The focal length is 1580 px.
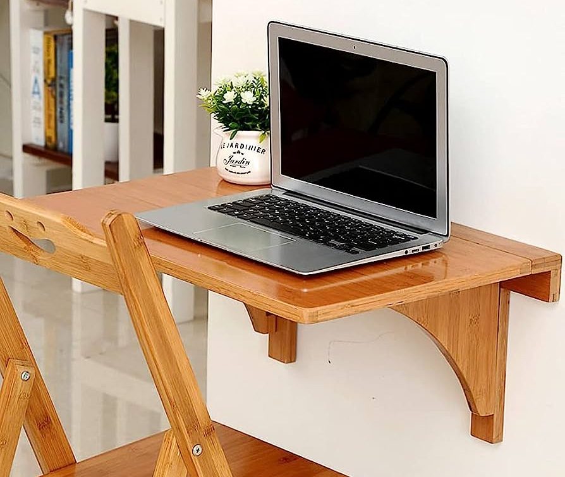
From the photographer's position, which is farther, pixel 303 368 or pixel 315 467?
pixel 303 368

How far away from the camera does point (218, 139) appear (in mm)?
2397

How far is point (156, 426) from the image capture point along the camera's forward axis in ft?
10.2

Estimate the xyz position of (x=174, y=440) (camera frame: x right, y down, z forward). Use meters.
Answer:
(-0.11, 0.20, 1.55)

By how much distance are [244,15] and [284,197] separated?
40 cm

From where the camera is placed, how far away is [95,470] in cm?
182

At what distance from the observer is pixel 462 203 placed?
197cm

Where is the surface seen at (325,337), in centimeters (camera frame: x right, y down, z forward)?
(6, 14, 229)

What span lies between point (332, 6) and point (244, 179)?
0.26 meters

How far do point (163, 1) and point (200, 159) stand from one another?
2.17 feet

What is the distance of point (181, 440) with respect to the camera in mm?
1505

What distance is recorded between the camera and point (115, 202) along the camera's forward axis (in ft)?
6.67

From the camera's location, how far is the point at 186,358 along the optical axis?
1.48 meters

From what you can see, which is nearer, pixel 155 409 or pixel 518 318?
pixel 518 318

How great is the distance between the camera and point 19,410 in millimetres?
1745

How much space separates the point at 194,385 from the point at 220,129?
83cm

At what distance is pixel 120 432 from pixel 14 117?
1610mm

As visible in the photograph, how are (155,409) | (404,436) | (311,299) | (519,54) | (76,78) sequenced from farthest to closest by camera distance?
(76,78), (155,409), (404,436), (519,54), (311,299)

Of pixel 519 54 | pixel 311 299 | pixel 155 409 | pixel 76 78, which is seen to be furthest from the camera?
pixel 76 78

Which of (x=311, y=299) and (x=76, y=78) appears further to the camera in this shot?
(x=76, y=78)

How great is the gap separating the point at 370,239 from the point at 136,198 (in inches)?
16.3

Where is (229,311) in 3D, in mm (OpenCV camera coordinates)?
(-83, 114, 2467)

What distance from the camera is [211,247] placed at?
178cm
